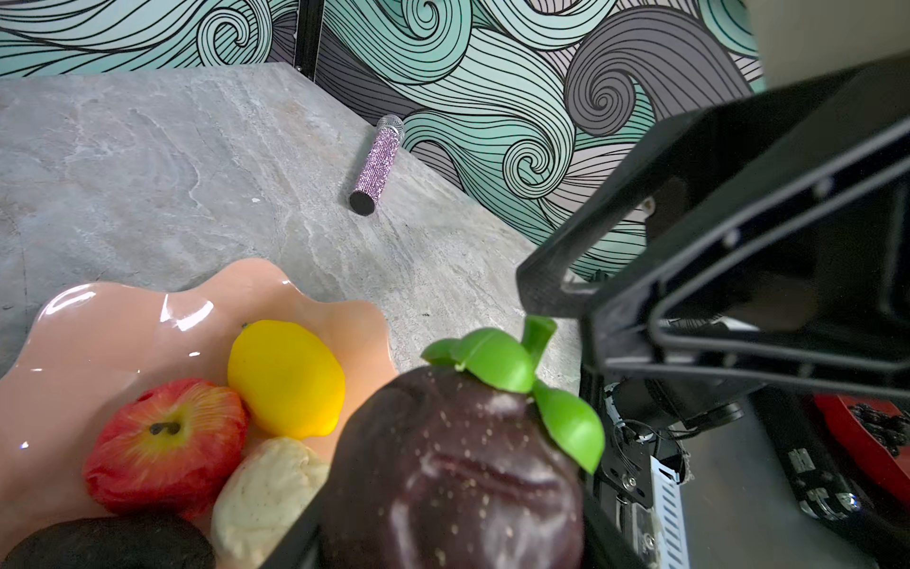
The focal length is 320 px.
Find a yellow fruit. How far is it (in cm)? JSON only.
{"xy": [286, 374], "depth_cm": 20.4}
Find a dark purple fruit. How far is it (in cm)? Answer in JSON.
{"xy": [453, 487], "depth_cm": 5.8}
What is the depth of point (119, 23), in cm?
40.6
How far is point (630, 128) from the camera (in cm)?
52.7
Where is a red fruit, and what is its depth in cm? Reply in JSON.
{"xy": [162, 461], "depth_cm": 15.6}
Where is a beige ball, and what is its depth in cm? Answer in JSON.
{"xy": [273, 484], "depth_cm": 16.5}
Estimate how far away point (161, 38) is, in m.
0.45
